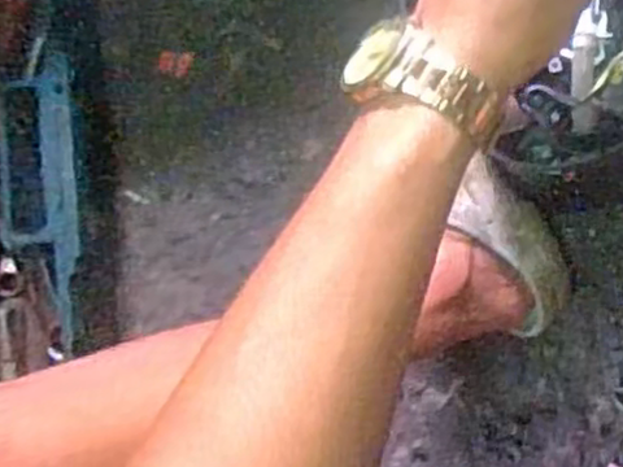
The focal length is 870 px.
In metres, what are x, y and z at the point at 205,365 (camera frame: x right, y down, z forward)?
(-0.033, 0.046, 0.342)

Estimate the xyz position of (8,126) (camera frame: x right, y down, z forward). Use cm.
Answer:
(-23.0, -9.1, 80.3)

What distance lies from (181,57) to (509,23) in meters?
0.51

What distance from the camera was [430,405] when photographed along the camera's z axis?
0.74 m

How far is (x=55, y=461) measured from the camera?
447 mm

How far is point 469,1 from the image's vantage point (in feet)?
1.16

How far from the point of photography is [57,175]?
76.6 centimetres

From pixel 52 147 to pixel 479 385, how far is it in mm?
386

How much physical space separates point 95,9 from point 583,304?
0.49 m

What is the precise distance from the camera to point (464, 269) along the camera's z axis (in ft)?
2.10

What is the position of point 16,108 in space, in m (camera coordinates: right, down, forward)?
(-0.225, -0.106, 0.802)

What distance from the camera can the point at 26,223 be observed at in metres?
0.81

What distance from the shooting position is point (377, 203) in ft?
1.12

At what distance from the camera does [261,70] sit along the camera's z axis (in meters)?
0.80

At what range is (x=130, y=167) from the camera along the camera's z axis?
0.83 meters
